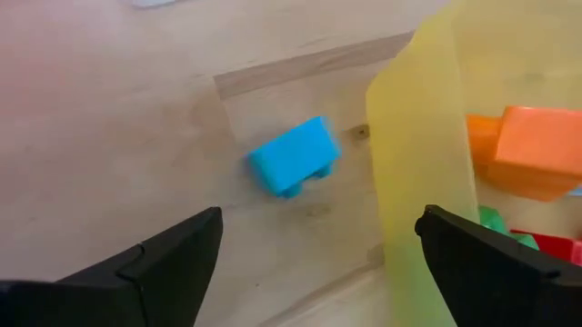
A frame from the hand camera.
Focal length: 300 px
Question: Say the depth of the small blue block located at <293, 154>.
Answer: 11.4 centimetres

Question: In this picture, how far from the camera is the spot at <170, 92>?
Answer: 13.2 centimetres

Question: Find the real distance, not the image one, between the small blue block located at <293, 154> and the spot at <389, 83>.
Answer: 7.1 centimetres

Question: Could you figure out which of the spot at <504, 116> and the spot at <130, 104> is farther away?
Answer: The spot at <504, 116>

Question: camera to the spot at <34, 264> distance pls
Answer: 11.4 centimetres

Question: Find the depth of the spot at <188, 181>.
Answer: 13.2 centimetres

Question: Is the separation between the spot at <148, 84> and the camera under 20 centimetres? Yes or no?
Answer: Yes

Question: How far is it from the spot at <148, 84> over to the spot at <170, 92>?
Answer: 1.0 centimetres

